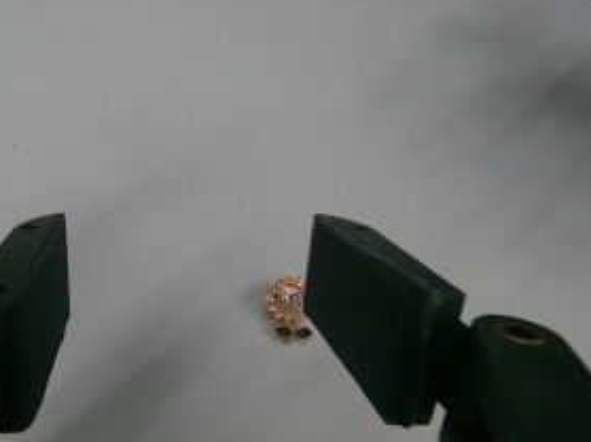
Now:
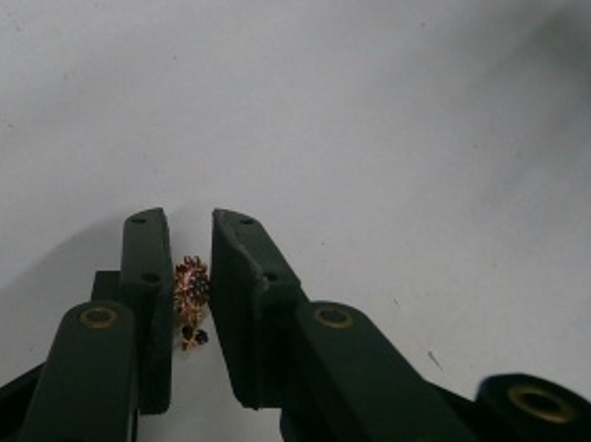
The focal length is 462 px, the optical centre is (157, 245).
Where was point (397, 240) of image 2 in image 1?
[445, 259]
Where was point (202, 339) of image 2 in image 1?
[302, 335]
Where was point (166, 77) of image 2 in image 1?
[246, 152]
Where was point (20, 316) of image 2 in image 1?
[163, 317]
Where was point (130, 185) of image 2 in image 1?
[229, 226]
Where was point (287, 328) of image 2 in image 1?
on the gripper
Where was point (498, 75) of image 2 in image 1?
[520, 129]
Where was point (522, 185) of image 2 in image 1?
[559, 216]
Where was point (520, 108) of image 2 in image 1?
[545, 155]
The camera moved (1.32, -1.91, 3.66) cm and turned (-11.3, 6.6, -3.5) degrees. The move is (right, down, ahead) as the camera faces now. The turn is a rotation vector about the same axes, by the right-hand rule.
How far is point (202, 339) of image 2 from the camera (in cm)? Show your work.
Match in image 1: (302, 335)
Lens distortion: small
Without the rotation = (302, 335) rotated by (11.3, -6.6, 3.5) degrees = (240, 248)
Parallax in y = 248 - 339 = -91 px
Pixels from centre = 248 - 245 = 3 px
Depth = (focal length * move down - pixels from centre * move ahead) / parallax = (462 * (-1.91) - 3 * 3.66) / (-91) = (-882.42 - 10.98) / (-91) = -893.4 / (-91) = 9.8 cm
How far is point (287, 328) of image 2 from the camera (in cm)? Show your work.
Match in image 1: it moves with the camera, so can't triangulate
Estimated depth ≈ 7.6 cm
